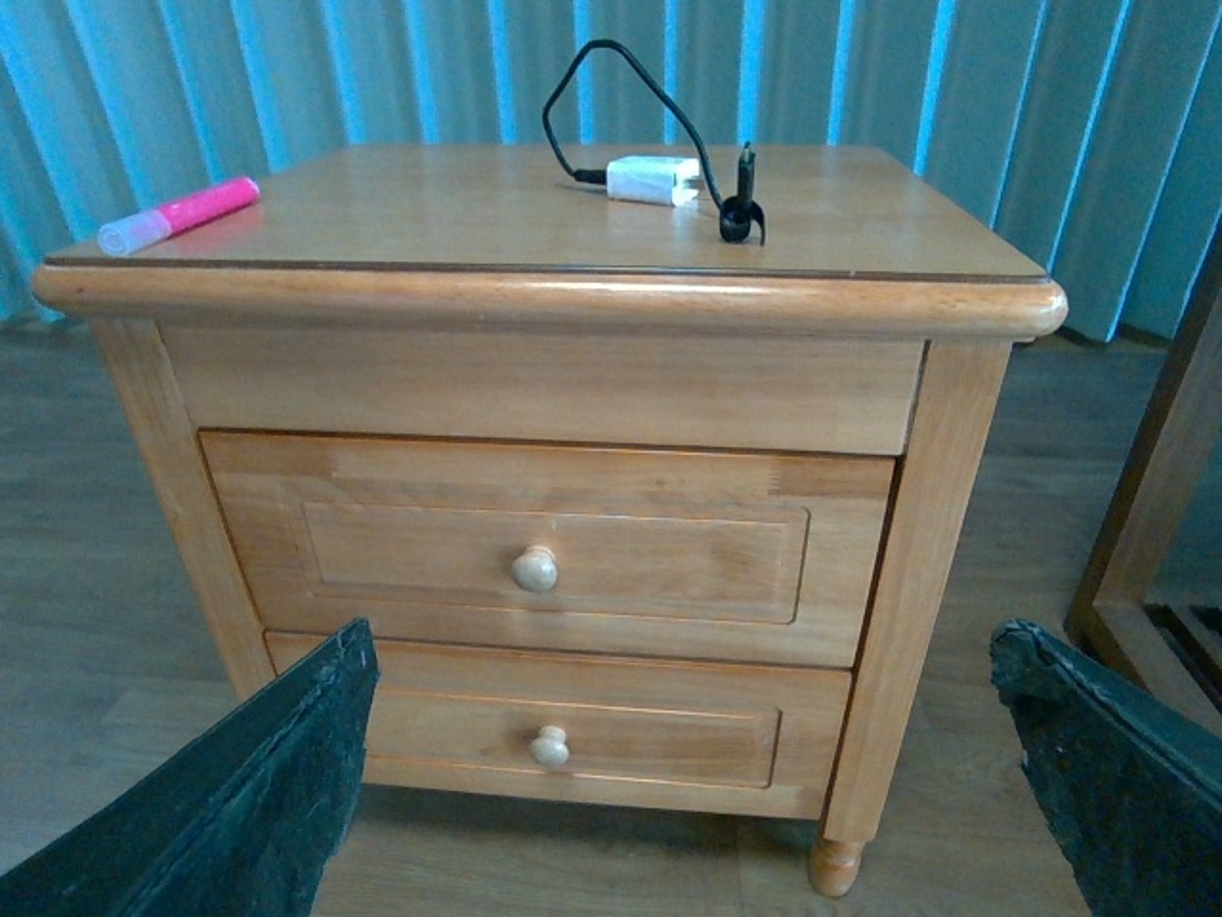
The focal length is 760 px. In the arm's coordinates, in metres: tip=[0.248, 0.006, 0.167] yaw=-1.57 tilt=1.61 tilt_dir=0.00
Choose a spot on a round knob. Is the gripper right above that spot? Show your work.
Round knob: at (537, 572)
Going straight down, the gripper lands: below the picture
Gap right in the picture ≈ -0.055 m
Gap up in the picture ≈ 0.265 m
Picture right, in the arm's axes = (cos(yaw), sin(yaw)) = (cos(-1.57), sin(-1.57)) = (0.001, -1.000)
Picture up, in the arm's axes = (-sin(yaw), cos(yaw)) = (1.000, 0.001)
Move = gap right × picture right + gap up × picture up = -0.055 × (0.001, -1.000) + 0.265 × (1.000, 0.001) = (0.265, 0.055) m
Goal = tip + move = (0.248, 0.006) + (0.265, 0.055) = (0.513, 0.061) m
Distance to move = √(0.265² + 0.055²) = 0.271 m
Lined up (within 0.02 m)? 0.271 ≥ 0.02, so no
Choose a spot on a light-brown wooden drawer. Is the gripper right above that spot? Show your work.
Light-brown wooden drawer: at (652, 390)
Going straight down, the gripper lands: below the picture
Gap right in the picture ≈ 0.009 m
Gap up in the picture ≈ 0.267 m
Picture right, in the arm's axes = (cos(yaw), sin(yaw)) = (cos(-1.57), sin(-1.57)) = (0.001, -1.000)
Picture up, in the arm's axes = (-sin(yaw), cos(yaw)) = (1.000, 0.001)
Move = gap right × picture right + gap up × picture up = 0.009 × (0.001, -1.000) + 0.267 × (1.000, 0.001) = (0.267, -0.009) m
Goal = tip + move = (0.248, 0.006) + (0.267, -0.009) = (0.515, -0.003) m
Distance to move = √(0.267² + (-0.009)²) = 0.267 m
Lined up (within 0.02 m)? 0.267 ≥ 0.02, so no
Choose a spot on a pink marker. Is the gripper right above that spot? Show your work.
Pink marker: at (146, 228)
Going straight down, the gripper lands: below the picture
Gap right in the picture ≈ -0.246 m
Gap up in the picture ≈ 0.318 m
Picture right, in the arm's axes = (cos(yaw), sin(yaw)) = (cos(-1.57), sin(-1.57)) = (0.001, -1.000)
Picture up, in the arm's axes = (-sin(yaw), cos(yaw)) = (1.000, 0.001)
Move = gap right × picture right + gap up × picture up = -0.246 × (0.001, -1.000) + 0.318 × (1.000, 0.001) = (0.318, 0.246) m
Goal = tip + move = (0.248, 0.006) + (0.318, 0.246) = (0.566, 0.252) m
Distance to move = √(0.318² + 0.246²) = 0.402 m
Lined up (within 0.02 m)? 0.402 ≥ 0.02, so no
